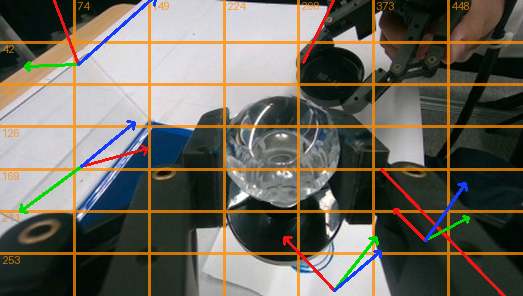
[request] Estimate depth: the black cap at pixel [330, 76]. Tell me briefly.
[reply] Around 21.5 centimeters.
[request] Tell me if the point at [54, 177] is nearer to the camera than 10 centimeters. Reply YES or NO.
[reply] NO
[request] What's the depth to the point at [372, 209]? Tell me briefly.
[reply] 8.5 centimeters.
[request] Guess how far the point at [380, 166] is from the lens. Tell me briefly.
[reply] The depth is 7.8 centimeters.
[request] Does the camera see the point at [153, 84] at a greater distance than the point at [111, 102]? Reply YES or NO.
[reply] YES
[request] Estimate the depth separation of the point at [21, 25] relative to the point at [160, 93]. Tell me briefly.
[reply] About 112.3 centimeters.
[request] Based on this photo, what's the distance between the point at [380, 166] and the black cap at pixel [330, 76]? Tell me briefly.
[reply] My estimate is 15.2 centimeters.
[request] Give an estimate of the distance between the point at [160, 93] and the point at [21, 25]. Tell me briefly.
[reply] Around 174.3 centimeters, point to point.
